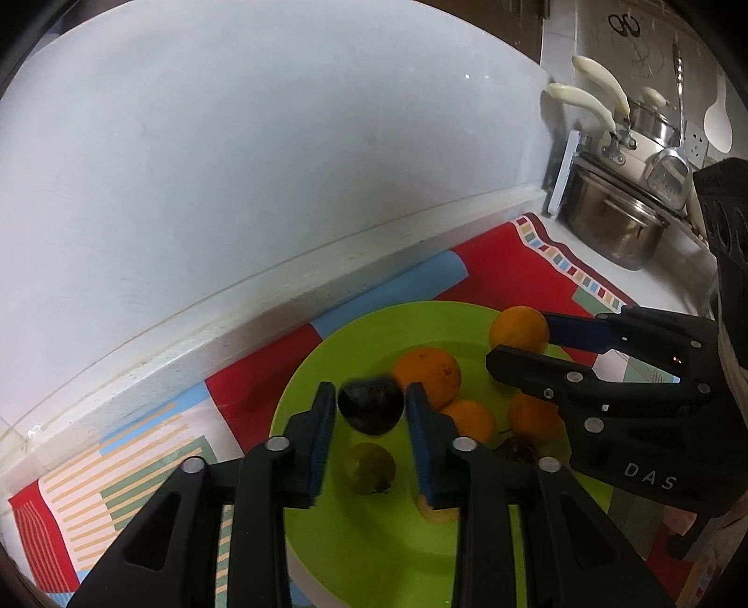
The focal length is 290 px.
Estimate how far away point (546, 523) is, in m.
0.045
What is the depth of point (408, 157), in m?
0.192
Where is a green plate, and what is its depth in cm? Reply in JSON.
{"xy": [370, 549], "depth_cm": 10.8}
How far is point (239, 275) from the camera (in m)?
0.165
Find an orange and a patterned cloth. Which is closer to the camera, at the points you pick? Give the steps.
Orange: at (429, 366), depth ≈ 15.3 cm
Patterned cloth: at (515, 252), depth ≈ 29.5 cm
Depths: 15.3 < 29.5
Closer: orange
